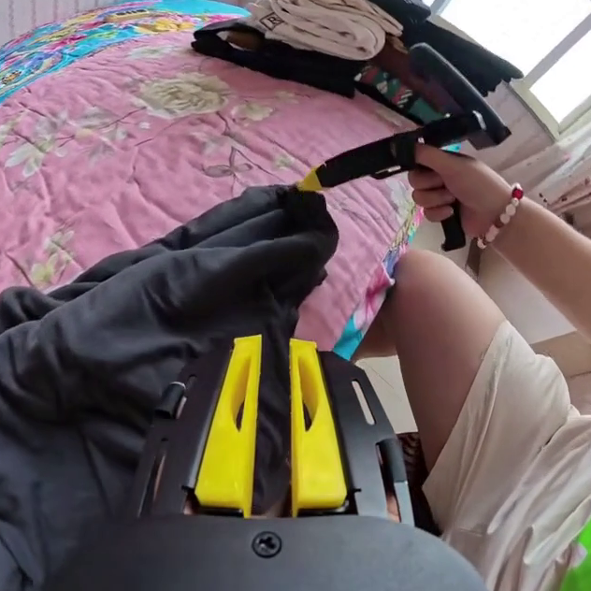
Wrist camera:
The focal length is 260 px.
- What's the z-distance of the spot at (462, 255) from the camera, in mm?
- 1371 millimetres
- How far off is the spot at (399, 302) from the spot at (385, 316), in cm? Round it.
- 4 centimetres
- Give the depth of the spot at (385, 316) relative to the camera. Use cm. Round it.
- 41 centimetres
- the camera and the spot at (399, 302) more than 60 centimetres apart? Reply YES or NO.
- NO
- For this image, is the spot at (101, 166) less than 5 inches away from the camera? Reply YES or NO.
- NO
